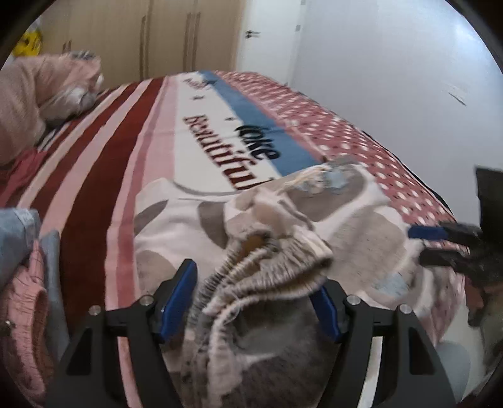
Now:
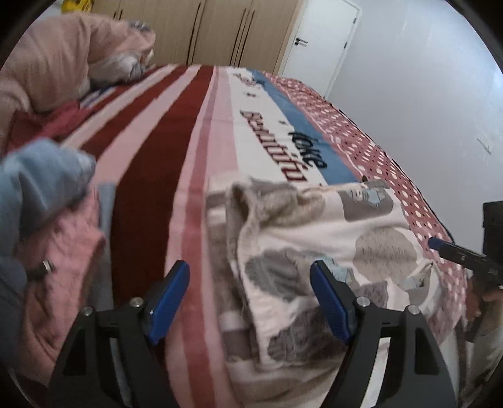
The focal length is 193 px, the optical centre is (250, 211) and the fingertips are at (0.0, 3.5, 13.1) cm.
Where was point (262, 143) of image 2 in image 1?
[204, 147]
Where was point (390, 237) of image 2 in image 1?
[367, 223]
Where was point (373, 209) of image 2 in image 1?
[338, 195]
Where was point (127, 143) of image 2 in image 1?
[72, 182]
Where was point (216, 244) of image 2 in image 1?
[144, 276]
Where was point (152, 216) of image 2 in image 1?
[90, 257]
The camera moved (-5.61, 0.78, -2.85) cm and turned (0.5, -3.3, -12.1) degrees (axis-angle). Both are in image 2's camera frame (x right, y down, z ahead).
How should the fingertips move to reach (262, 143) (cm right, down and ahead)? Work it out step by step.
In image 1: (204, 147)
Lens distortion: too large to triangulate
Depth ~ 32.9 cm
Right of the camera ~ 2.1 cm
Down from the camera ~ -12.2 cm
Offset = (right, down, depth) - fingertips = (2.1, -12.2, 32.9) - (0.0, 3.5, 13.1) = (2.1, -15.7, 19.8) cm
Would the fingertips close on that exact spot? no
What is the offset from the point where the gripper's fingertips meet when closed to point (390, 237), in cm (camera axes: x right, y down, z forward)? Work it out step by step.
In image 1: (367, 223)
Lens distortion: too large to triangulate
Depth ~ 19.7 cm
Right of the camera ~ 17.9 cm
Down from the camera ~ 3.3 cm
Offset = (right, down, depth) - fingertips = (17.9, 3.3, 19.7) - (0.0, 3.5, 13.1) = (17.9, -0.2, 6.6) cm
Would the fingertips close on that exact spot? no
